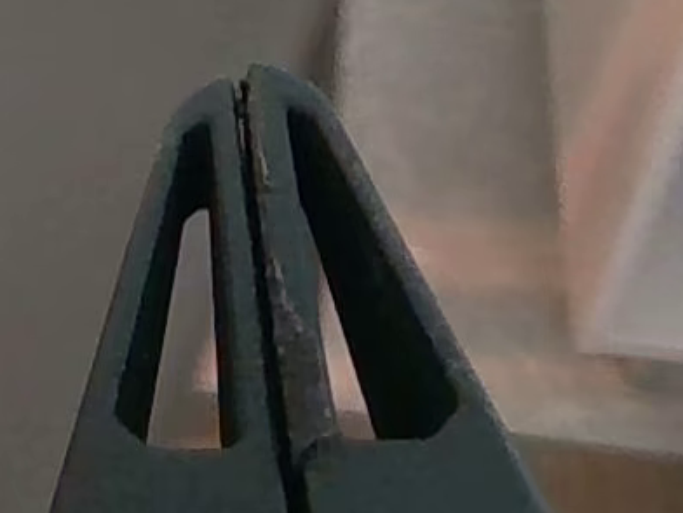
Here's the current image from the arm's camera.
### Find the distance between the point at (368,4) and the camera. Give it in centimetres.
The depth is 125.6 centimetres.

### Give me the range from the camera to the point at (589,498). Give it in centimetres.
Roughly 89.2 centimetres from the viewpoint.

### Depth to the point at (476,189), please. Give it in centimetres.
Approximately 108.8 centimetres.

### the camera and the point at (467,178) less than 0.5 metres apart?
no

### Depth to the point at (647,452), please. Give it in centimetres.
Roughly 92.3 centimetres.

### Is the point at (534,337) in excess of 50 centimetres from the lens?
yes

